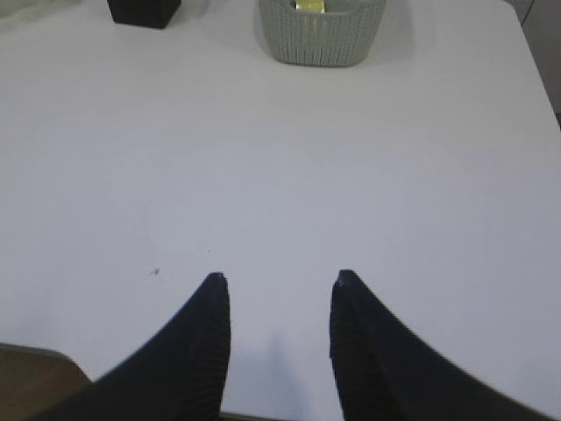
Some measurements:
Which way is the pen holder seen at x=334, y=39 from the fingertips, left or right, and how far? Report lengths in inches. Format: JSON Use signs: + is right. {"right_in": 2.9}
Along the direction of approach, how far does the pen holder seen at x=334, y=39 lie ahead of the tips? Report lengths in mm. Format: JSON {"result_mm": 418}
